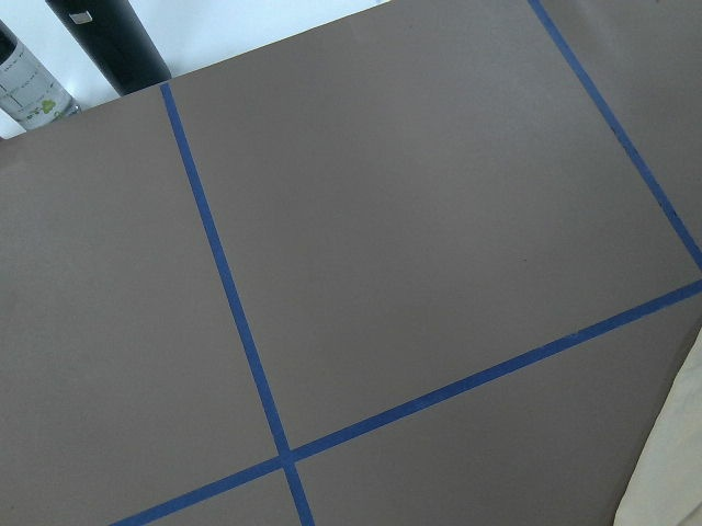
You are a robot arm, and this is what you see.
(1) what is distance of pixel <519, 473> to the camera
Answer in cm. Use a full sentence.
Solution: In this image, the depth of pixel <519, 473> is roughly 41.1 cm.
(2) what is distance of pixel <540, 33> to the camera
Answer in cm. Use a full sentence.
Solution: In this image, the depth of pixel <540, 33> is roughly 53.4 cm.
(3) what is distance of pixel <101, 158> to the camera
Answer in cm. Use a full sentence.
Solution: In this image, the depth of pixel <101, 158> is roughly 51.5 cm.
(4) what is distance of pixel <425, 461> to the camera
Answer in cm. Use a full sentence.
Solution: In this image, the depth of pixel <425, 461> is roughly 41.7 cm.
(5) what is distance of pixel <555, 59> to the camera
Answer in cm. Use a full sentence.
Solution: In this image, the depth of pixel <555, 59> is roughly 52.3 cm.
(6) what is distance of pixel <570, 77> to the camera
Answer in cm. Use a full sentence.
Solution: In this image, the depth of pixel <570, 77> is roughly 51.6 cm.
(7) How distant is pixel <519, 473> from pixel <570, 77> in cm? Use a full sentence.
Solution: A straight line from pixel <570, 77> to pixel <519, 473> would be 38.4 cm long.
